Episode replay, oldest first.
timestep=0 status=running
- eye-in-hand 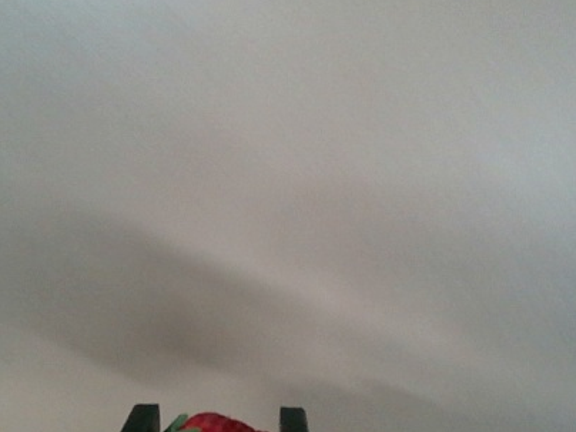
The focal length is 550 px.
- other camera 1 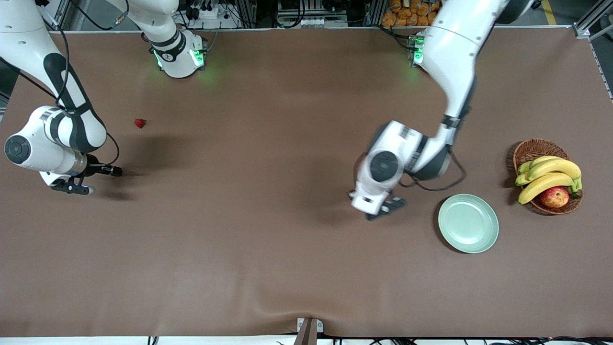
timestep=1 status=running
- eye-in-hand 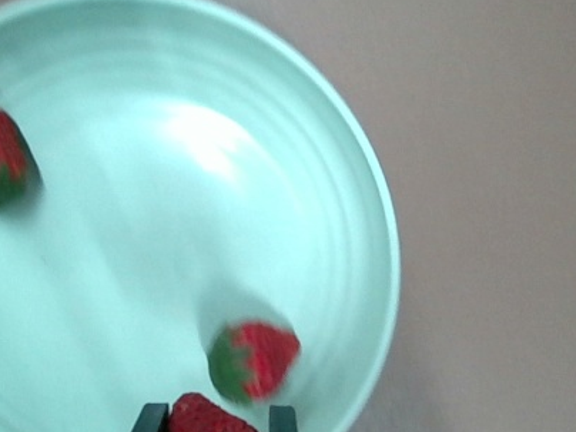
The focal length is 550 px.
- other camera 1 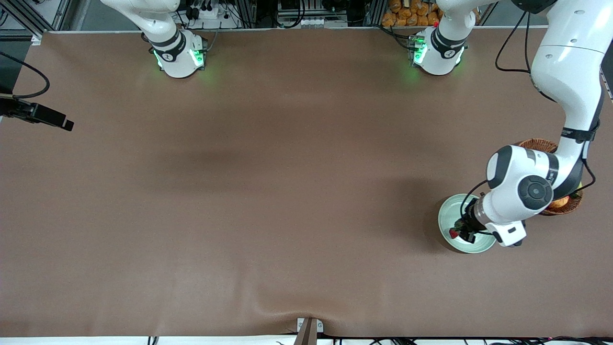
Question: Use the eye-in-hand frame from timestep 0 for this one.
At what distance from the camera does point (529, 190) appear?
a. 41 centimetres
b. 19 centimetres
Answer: b

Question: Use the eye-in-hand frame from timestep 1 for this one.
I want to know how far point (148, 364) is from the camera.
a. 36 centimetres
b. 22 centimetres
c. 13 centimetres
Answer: b

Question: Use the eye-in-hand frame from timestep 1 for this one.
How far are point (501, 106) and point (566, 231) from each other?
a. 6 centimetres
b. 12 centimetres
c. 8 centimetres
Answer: a

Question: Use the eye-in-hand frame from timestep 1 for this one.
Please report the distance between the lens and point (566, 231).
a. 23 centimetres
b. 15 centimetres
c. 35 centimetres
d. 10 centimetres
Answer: a

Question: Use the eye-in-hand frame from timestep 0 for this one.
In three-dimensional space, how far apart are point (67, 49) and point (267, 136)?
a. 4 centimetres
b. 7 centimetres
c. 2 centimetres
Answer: b

